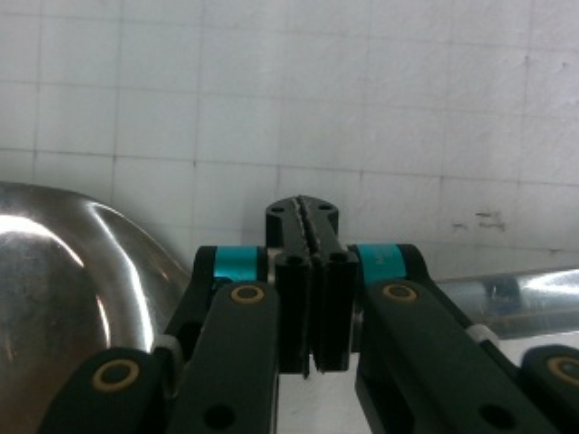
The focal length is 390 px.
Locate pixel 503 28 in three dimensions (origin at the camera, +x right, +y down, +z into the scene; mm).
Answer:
(62, -55, 119)

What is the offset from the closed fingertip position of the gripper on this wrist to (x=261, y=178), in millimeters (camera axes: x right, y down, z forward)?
(-8, -18, 1)

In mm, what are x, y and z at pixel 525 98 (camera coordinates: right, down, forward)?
(69, -35, 120)

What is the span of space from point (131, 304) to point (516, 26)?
0.134m

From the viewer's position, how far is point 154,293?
0.323 feet

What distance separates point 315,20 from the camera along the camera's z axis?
11.4cm

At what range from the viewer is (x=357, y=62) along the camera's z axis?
115 millimetres

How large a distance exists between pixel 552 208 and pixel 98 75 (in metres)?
0.138

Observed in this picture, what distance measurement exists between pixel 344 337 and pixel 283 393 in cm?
5.4

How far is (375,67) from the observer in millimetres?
116

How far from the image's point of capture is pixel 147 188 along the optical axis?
0.365 feet

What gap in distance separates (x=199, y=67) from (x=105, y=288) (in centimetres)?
6.7

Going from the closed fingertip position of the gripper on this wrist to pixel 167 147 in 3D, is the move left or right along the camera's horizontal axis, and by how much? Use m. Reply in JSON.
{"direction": "left", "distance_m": 0.035}

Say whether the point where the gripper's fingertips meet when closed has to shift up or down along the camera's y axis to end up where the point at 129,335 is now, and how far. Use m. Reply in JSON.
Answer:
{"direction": "down", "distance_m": 0.025}

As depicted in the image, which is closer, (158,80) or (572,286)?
(572,286)

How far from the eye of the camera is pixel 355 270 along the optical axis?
0.072 metres

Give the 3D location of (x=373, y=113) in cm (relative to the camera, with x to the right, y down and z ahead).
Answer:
(2.4, -3.0, 11.6)

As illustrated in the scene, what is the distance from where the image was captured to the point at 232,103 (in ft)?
0.369

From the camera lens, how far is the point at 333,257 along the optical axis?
7.4cm

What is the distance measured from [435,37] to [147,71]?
8.4 cm

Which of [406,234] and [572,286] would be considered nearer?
[572,286]

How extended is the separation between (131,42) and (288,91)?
47mm

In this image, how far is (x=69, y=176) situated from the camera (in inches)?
4.29

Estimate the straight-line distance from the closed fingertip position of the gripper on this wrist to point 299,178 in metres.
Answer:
0.018
